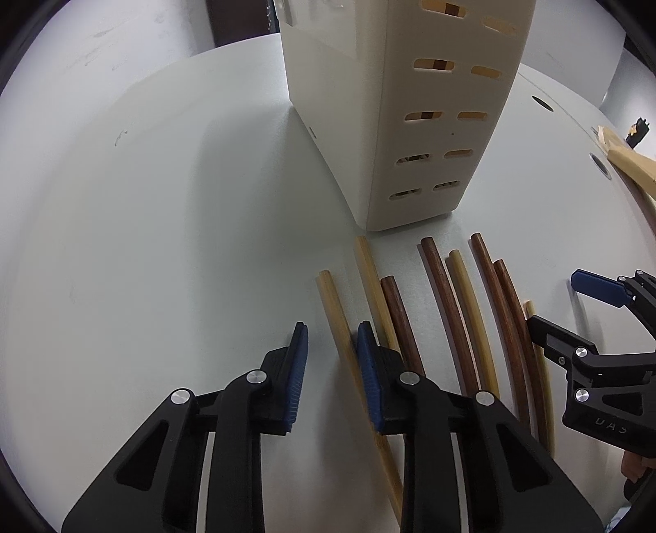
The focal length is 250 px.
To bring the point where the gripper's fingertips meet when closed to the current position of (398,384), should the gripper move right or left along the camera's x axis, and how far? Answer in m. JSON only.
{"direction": "right", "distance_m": 0.022}

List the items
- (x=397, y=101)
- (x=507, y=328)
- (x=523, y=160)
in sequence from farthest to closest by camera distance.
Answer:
(x=523, y=160) → (x=507, y=328) → (x=397, y=101)

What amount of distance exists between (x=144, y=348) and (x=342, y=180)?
16.2cm

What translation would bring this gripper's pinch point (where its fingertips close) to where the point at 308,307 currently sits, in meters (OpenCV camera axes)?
(-0.012, -0.016, 0.000)

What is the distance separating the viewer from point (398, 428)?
0.218 ft

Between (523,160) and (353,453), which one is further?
(523,160)

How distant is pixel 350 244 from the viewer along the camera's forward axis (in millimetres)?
147

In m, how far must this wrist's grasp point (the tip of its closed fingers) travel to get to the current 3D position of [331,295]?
0.022

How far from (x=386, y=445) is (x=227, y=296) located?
0.379ft

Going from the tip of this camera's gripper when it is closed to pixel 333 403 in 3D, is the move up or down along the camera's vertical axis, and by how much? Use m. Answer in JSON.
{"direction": "down", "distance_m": 0.028}

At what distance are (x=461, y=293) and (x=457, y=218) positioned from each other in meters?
0.056

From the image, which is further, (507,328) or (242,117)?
(242,117)

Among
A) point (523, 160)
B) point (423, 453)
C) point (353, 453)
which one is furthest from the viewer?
point (523, 160)

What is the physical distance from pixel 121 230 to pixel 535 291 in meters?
0.325

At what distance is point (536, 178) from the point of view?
18.0 centimetres

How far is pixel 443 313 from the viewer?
0.417ft

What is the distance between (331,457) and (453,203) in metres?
0.159

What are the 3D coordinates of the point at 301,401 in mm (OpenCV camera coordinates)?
(-15, 62, 109)

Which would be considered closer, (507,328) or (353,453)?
(353,453)

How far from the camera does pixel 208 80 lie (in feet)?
0.974

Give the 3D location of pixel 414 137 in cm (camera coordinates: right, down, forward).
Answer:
(3.4, -5.6, 9.0)

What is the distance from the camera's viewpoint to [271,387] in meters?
0.078

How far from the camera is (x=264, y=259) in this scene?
0.471 ft

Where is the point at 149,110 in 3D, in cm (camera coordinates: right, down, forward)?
(-30.5, -26.9, 27.3)

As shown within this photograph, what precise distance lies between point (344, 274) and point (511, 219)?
0.458 ft

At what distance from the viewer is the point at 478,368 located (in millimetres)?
114

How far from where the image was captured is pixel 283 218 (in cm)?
15.6
